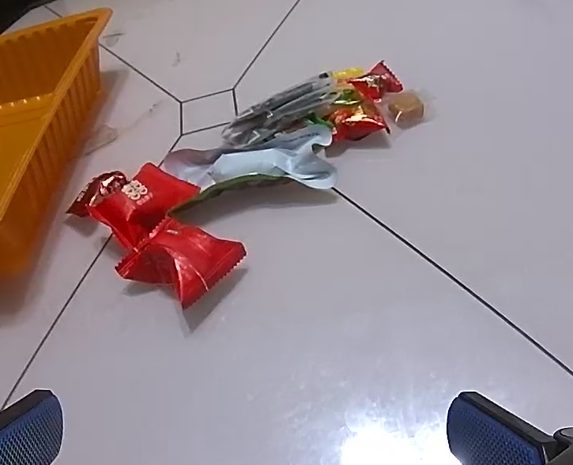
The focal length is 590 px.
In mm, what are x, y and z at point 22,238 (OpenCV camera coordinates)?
(-179, 3, 374)

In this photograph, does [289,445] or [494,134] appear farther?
[494,134]

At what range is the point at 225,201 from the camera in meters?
0.394

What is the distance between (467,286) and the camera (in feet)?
1.034

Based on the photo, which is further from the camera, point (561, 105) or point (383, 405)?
point (561, 105)

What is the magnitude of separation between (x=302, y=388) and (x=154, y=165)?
0.218 meters

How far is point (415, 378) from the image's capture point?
11.27 inches

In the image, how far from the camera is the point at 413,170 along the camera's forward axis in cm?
38.0

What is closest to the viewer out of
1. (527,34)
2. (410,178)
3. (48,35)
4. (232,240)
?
(232,240)

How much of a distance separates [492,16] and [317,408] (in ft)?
1.278

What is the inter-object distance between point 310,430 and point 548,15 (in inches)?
16.68

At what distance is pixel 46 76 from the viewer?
0.524 meters

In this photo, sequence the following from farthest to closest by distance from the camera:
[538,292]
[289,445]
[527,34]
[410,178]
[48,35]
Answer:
[48,35], [527,34], [410,178], [538,292], [289,445]

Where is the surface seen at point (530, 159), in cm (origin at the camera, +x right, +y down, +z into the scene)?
(16.2, -4.9, 36.7)

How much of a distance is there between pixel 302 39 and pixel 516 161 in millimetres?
235

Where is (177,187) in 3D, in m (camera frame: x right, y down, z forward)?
(-0.072, -0.030, 0.384)

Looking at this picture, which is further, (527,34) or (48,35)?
(48,35)

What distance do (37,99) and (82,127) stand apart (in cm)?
9.9

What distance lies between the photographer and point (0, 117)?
1.746ft

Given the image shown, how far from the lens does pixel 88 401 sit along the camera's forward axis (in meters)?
0.311

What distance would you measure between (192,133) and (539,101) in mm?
265

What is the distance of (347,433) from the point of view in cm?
27.4

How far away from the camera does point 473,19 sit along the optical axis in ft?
1.606
